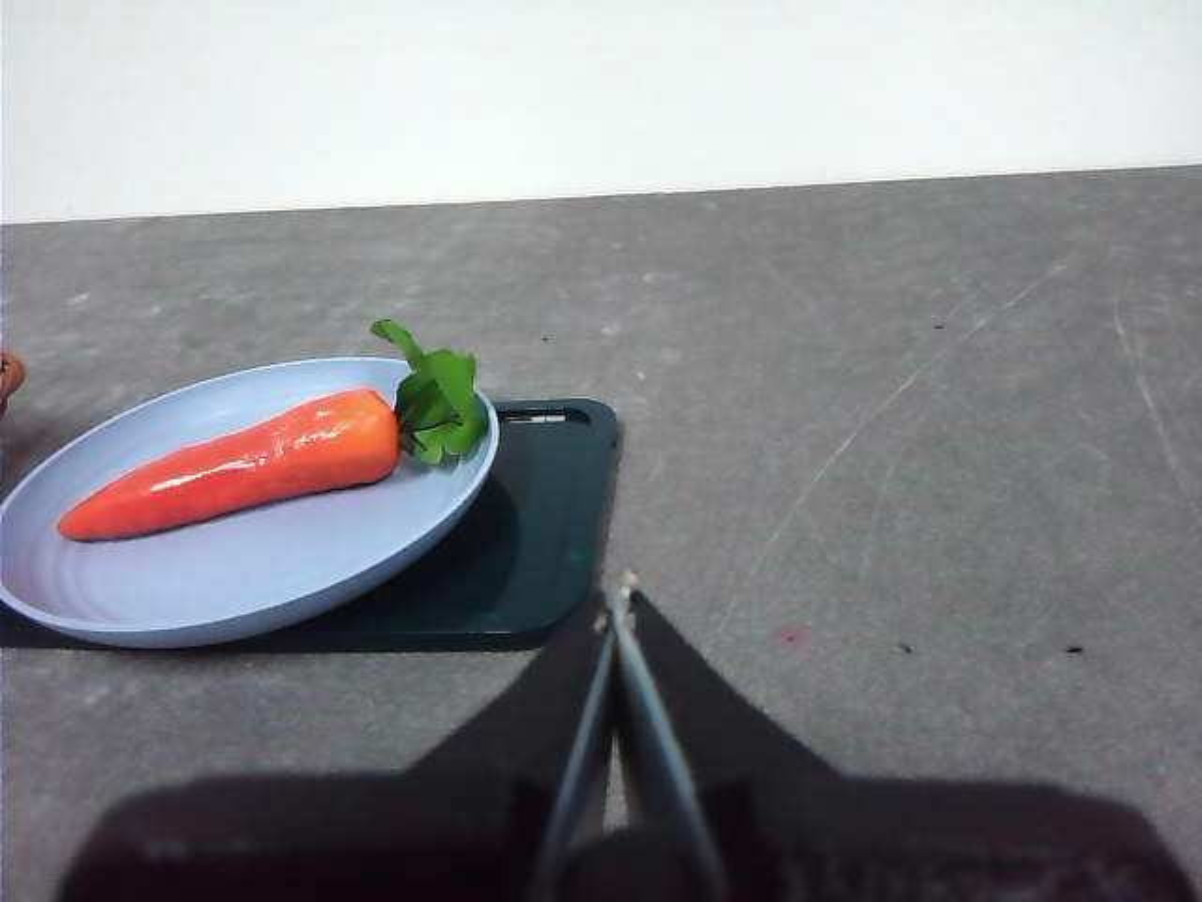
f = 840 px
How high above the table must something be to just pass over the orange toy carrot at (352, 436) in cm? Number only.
5.3

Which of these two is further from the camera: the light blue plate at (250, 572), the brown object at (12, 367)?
brown object

